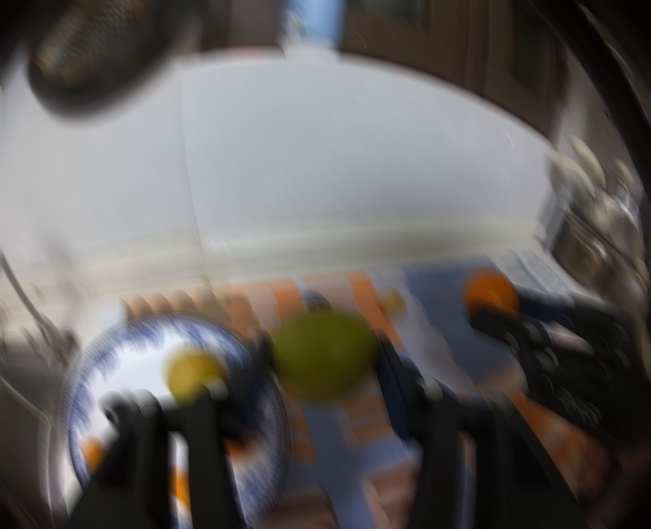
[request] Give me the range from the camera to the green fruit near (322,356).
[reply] 91mm.
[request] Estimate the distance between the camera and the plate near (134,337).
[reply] 194mm.
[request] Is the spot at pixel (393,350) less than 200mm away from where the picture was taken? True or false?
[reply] True.
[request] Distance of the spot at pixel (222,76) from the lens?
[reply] 152mm.
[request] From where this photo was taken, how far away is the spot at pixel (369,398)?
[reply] 187mm.
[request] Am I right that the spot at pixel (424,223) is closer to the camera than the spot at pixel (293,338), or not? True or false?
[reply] False.
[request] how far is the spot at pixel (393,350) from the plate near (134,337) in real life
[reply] 240mm.
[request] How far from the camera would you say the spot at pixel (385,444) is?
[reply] 157mm.
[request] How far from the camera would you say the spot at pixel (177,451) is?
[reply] 131mm.
